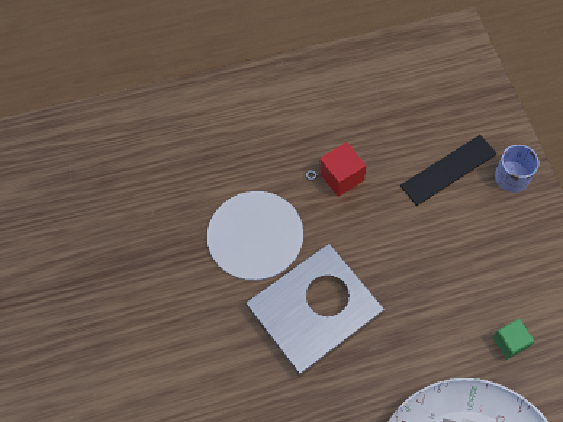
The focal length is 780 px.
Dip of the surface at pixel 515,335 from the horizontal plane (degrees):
0 deg
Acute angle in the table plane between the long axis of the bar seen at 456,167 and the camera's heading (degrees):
61 deg
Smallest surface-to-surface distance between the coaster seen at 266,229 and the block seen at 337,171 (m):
0.044 metres
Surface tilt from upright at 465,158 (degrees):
90 deg
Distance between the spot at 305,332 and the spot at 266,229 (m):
0.113 metres
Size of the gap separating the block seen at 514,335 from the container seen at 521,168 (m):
0.137 metres
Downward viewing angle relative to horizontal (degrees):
65 deg
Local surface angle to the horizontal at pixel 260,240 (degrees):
0 deg
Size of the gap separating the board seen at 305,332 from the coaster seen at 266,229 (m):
0.008 metres
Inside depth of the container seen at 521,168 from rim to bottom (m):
0.031 metres
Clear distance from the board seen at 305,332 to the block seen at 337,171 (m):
0.057 metres
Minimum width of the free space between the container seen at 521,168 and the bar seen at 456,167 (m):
0.011 metres
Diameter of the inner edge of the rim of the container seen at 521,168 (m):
0.034 metres
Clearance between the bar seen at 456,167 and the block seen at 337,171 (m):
0.036 metres
